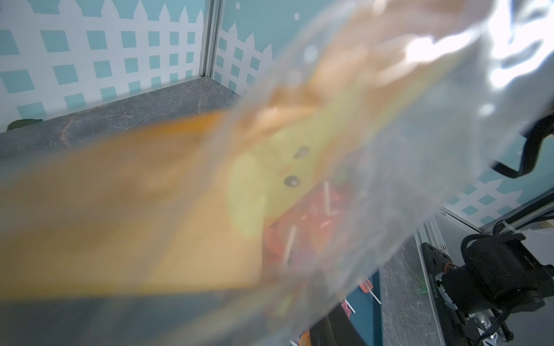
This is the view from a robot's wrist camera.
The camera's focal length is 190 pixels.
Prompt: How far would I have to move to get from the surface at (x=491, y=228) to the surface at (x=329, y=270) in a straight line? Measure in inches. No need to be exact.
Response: 31

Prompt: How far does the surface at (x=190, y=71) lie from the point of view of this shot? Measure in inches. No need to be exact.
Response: 25

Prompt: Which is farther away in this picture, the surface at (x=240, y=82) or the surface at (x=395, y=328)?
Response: surface at (x=240, y=82)

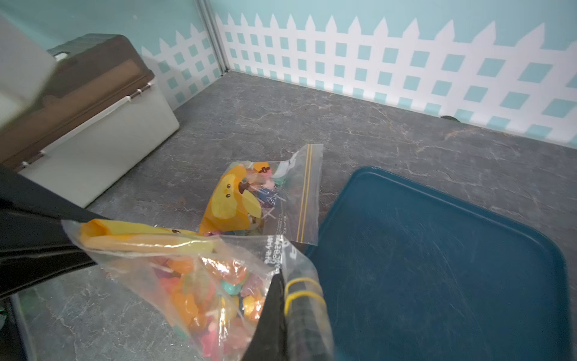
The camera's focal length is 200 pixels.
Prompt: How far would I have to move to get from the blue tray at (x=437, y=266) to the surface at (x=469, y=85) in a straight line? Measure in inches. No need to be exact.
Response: 15

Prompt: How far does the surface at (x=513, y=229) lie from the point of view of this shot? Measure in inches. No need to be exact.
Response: 11

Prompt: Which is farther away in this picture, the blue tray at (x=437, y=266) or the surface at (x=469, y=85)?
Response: surface at (x=469, y=85)

